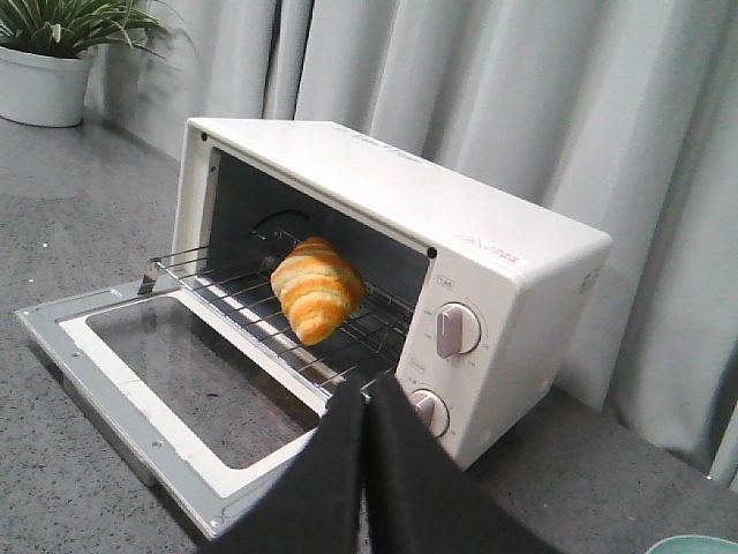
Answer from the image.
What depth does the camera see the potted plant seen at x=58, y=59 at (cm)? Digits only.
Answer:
100.6
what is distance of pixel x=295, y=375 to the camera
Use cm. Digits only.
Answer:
49.7
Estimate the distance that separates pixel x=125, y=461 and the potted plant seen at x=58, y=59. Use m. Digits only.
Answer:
0.868
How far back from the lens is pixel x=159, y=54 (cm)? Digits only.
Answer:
106.6
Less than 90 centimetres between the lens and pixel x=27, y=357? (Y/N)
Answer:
Y
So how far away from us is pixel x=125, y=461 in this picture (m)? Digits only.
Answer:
0.409
